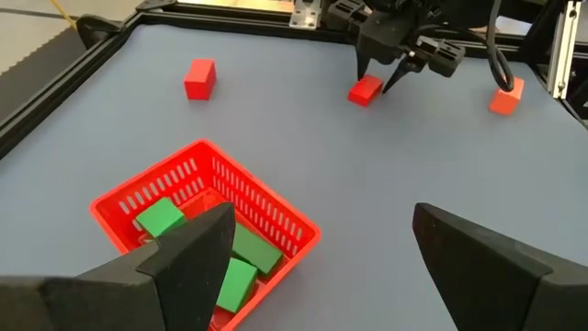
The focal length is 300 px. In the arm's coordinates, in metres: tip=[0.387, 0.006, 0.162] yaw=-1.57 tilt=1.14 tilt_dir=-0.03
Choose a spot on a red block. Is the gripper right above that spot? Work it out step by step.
Red block: at (198, 81)
Spot straight below the gripper: below the picture
Gap right in the picture ≈ -0.135 m
Gap up in the picture ≈ 0.299 m
Picture right, in the arm's axes = (cos(yaw), sin(yaw)) = (cos(-1.57), sin(-1.57)) = (0.001, -1.000)
Picture up, in the arm's axes = (-sin(yaw), cos(yaw)) = (1.000, 0.001)
Move = gap right · picture right + gap up · picture up = -0.135 · (0.001, -1.000) + 0.299 · (1.000, 0.001) = (0.299, 0.135) m
Target = tip + move = (0.387, 0.006) + (0.299, 0.135) = (0.686, 0.141) m
Length of the move = √(0.299² + 0.135²) = 0.328 m
Lined up (within 0.02 m)? 0.328 ≥ 0.02, so no
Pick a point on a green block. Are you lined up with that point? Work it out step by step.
Green block: at (242, 272)
Spot straight below the gripper: below the picture
Gap right in the picture ≈ -0.045 m
Gap up in the picture ≈ 0.044 m
Picture right, in the arm's axes = (cos(yaw), sin(yaw)) = (cos(-1.57), sin(-1.57)) = (0.001, -1.000)
Picture up, in the arm's axes = (-sin(yaw), cos(yaw)) = (1.000, 0.001)
Move = gap right · picture right + gap up · picture up = -0.045 · (0.001, -1.000) + 0.044 · (1.000, 0.001) = (0.044, 0.045) m
Target = tip + move = (0.387, 0.006) + (0.044, 0.045) = (0.431, 0.051) m
Length of the move = √(0.044² + 0.045²) = 0.063 m
Lined up (within 0.02 m)? 0.063 ≥ 0.02, so no
